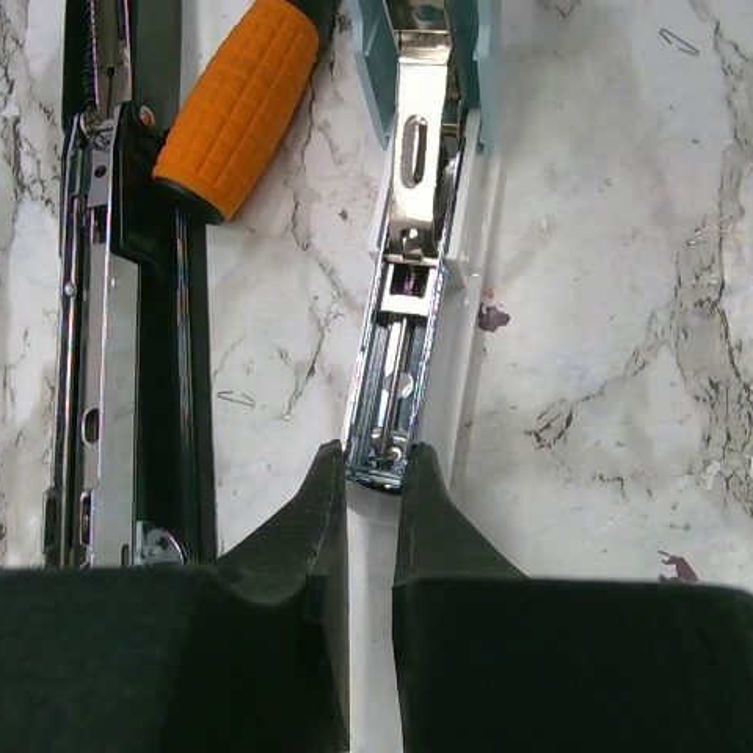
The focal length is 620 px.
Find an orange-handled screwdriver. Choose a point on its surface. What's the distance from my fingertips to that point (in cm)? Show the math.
Where the fingertips would meet: pixel (383, 462), depth ≈ 14.9 cm
Orange-handled screwdriver: pixel (229, 126), depth ≈ 16.4 cm
Ahead = object depth − fingertip depth = 16.4 − 14.9 = 1.5 cm
Right of the fingertips ≈ -4.2 cm
Down from the fingertips ≈ -8.8 cm
Total distance = √(ahead² + right² + down²) = √(1.5² + (-4.2)² + (-8.8)²) = 9.9 cm
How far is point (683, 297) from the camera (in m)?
0.155
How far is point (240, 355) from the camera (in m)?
0.182
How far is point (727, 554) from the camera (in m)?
0.146
